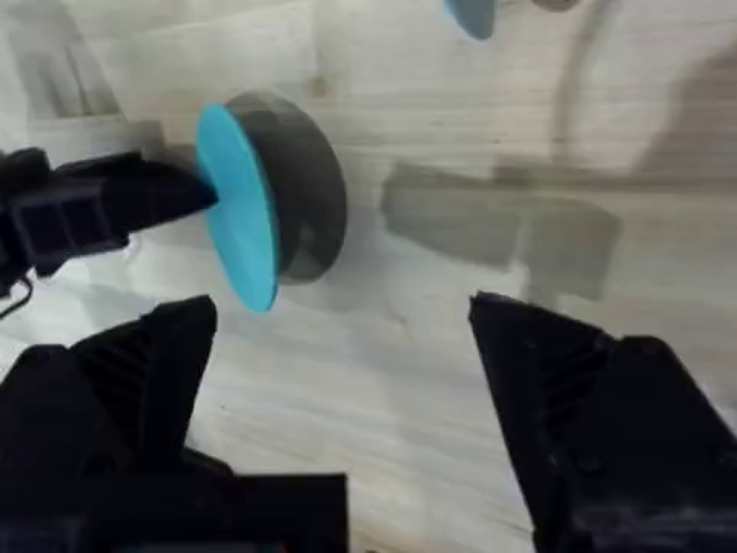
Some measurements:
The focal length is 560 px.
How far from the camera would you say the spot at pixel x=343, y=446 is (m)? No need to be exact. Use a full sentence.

Seen from the camera, the spot at pixel x=343, y=446 lies at a depth of 0.38 m.

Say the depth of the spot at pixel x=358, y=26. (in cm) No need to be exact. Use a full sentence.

The estimated depth of the spot at pixel x=358, y=26 from the camera is 26 cm.

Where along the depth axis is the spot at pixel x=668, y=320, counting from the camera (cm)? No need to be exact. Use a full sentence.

The spot at pixel x=668, y=320 appears at a camera distance of 24 cm.

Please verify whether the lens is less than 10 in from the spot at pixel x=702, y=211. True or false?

True

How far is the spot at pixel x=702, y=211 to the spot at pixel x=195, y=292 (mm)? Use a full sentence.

The Euclidean distance from the spot at pixel x=702, y=211 to the spot at pixel x=195, y=292 measures 309 mm.

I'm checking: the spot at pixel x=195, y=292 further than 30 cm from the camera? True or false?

True

